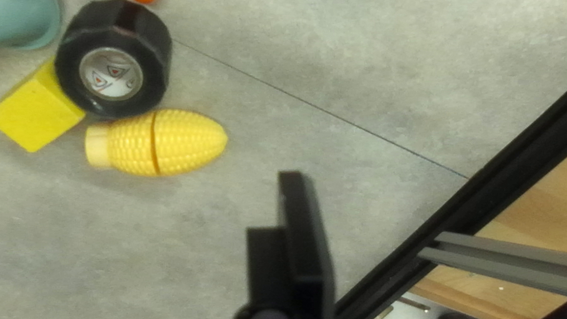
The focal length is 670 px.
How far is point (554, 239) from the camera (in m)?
0.446
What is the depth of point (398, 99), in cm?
37.7
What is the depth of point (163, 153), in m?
0.363
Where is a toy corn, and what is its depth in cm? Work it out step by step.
Position in the image: (157, 143)
Edge pixels: (84, 150), (227, 136)
Apparent span = √((227 − 84)² + (150 − 136)²) = 144 px
Actual span ≈ 8.0 cm
Distance from the camera = focal length × actual span / apparent span = 670 × 8.0 / 144 = 37.2 cm
